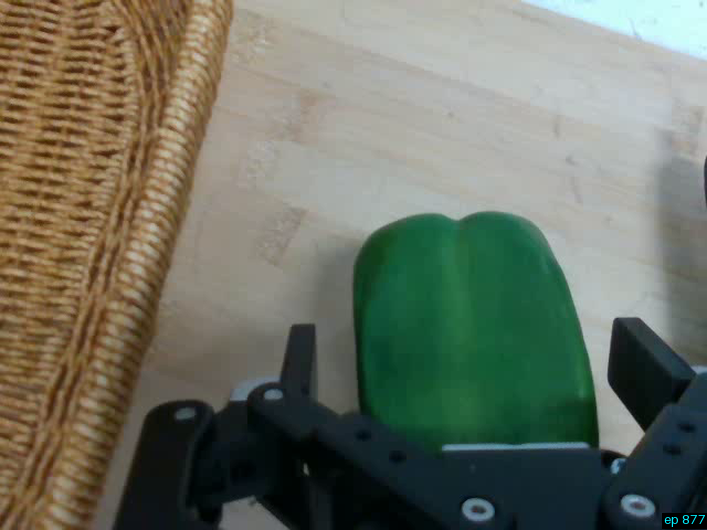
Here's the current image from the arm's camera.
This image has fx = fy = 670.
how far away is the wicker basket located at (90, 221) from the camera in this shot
About 23.3 centimeters
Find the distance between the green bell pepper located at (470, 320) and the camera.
About 17.5 centimeters
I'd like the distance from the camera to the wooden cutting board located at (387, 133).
About 25.3 centimeters
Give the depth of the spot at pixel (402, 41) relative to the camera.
About 26.7 centimeters
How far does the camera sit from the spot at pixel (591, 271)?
About 23.4 centimeters
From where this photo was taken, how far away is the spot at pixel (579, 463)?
About 11.3 centimeters
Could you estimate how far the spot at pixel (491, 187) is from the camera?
About 24.5 centimeters
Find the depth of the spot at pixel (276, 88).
About 25.9 centimeters
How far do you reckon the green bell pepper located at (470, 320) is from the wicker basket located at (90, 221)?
About 13.8 centimeters
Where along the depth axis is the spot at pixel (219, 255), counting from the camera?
About 23.5 centimeters
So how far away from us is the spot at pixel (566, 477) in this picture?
About 10.9 centimeters
